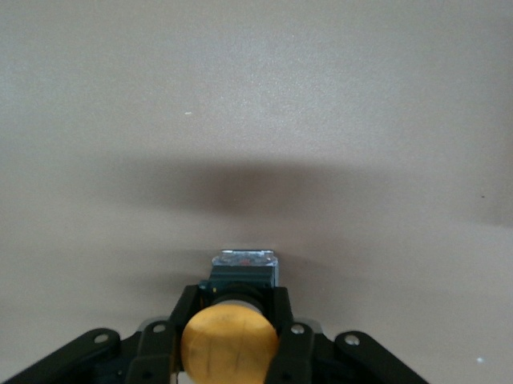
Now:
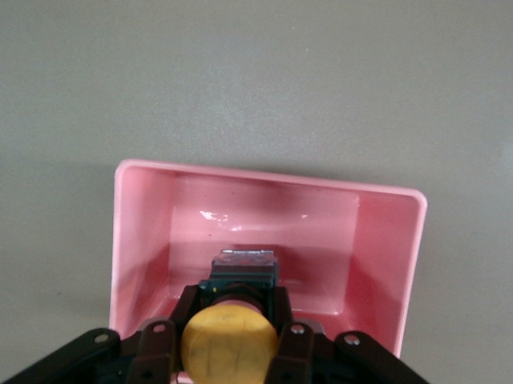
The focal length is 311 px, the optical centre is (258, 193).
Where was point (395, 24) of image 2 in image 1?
out of view
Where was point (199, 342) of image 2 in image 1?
moved
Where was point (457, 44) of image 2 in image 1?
out of view
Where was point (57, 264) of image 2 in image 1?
[490, 156]
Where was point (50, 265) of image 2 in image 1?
[480, 156]
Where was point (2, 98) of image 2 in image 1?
out of view
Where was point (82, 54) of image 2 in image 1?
out of view
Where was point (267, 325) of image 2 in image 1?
moved
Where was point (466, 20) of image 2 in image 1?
out of view
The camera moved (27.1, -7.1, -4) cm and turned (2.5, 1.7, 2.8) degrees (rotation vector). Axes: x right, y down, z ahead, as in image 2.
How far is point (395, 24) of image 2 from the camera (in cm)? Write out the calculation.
Same point in image 1: out of view, so can't triangulate
Depth by eye ≈ 20.0 cm
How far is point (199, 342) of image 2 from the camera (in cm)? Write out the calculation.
Same point in image 1: it moved, so can't triangulate
Depth by eye ≈ 11.3 cm
